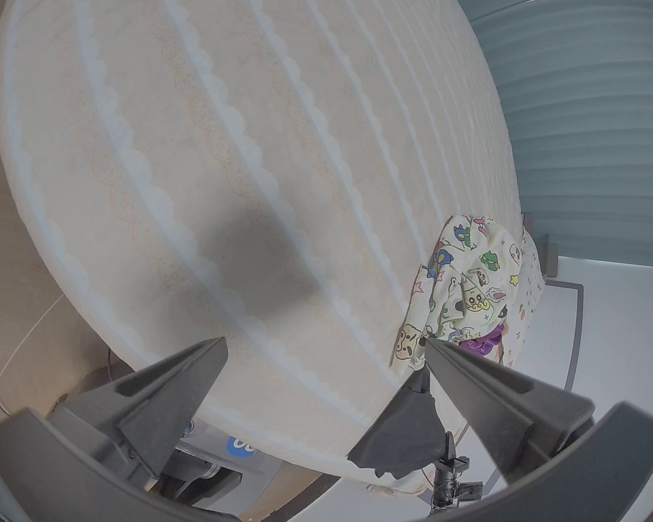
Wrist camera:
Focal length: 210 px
does pixel x=149, y=144 sit further than 0.06 meters away from the lens
yes
Is pixel x=164, y=322 nearer to the camera than pixel x=361, y=229, or the other way round?
pixel x=164, y=322
How far is pixel x=361, y=229 located from pixel x=193, y=179? I need it in m. Round it. Number only.
0.16
How far back from the lens is pixel x=342, y=127? I need it in m. Round it. Number only.
0.19
Pixel x=191, y=160 from pixel x=291, y=153, distance? I need it in m. Round it. Number only.
0.08
Pixel x=149, y=144 and pixel x=342, y=127: distance? I need it in m. Round it. Number only.
0.17
What's the camera depth reading for pixel x=191, y=160? I need it in m. Round it. Number only.
0.12
